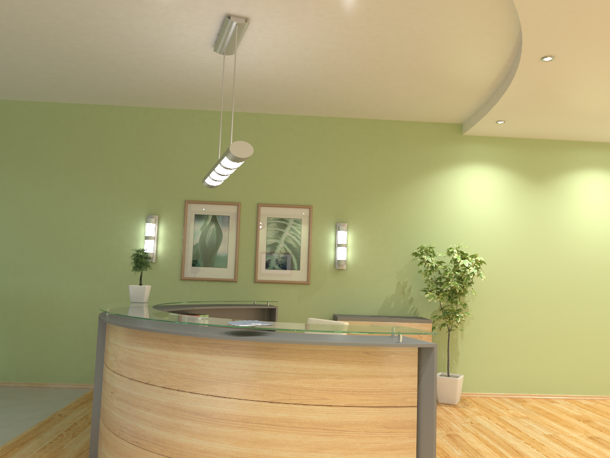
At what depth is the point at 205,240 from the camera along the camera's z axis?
6.61 metres

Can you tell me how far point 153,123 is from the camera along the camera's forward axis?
670cm

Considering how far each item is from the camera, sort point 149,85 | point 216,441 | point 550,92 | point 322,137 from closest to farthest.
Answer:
point 216,441, point 550,92, point 149,85, point 322,137

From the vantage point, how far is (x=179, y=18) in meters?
4.35

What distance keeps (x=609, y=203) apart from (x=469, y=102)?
8.33 ft

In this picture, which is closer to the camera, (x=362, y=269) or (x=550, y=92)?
(x=550, y=92)

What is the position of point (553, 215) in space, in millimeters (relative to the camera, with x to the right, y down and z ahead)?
(3255, -175, 6915)

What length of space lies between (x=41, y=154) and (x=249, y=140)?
2.59 metres

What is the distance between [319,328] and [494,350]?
4552mm

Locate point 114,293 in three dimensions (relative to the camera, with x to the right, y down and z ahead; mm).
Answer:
(-2337, 786, 6485)

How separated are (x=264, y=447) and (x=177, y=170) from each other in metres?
4.47

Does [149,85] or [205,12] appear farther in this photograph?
[149,85]

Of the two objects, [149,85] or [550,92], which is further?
[149,85]

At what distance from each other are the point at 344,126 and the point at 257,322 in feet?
13.8

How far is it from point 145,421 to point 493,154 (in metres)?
5.51

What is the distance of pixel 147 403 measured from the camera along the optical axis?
3248 mm

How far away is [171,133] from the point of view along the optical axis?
671cm

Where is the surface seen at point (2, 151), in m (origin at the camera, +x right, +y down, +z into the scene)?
(-3.75, -0.97, 6.56)

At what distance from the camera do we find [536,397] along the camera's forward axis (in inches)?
263

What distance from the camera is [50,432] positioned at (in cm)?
460

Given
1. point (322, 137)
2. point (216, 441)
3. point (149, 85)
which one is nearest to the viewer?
point (216, 441)

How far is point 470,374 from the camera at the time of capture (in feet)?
21.9

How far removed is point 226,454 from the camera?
2.94 metres
